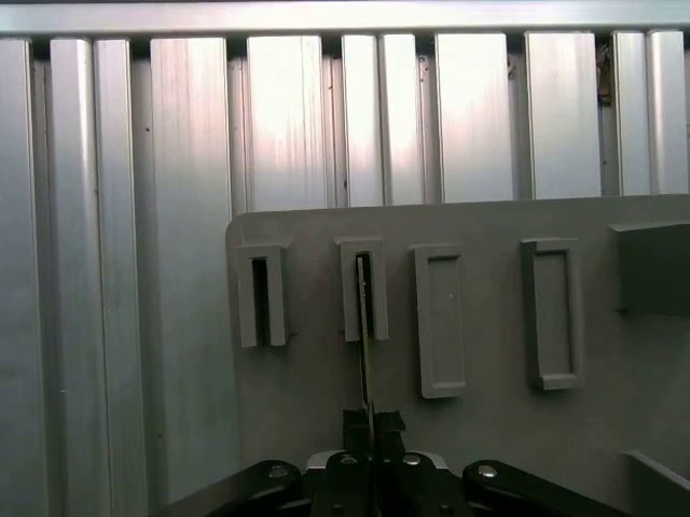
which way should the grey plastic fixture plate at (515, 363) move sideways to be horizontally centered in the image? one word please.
Left
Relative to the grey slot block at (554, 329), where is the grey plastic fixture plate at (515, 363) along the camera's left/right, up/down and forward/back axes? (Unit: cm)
Left 1.2cm / down 1.5cm / forward 0.8cm
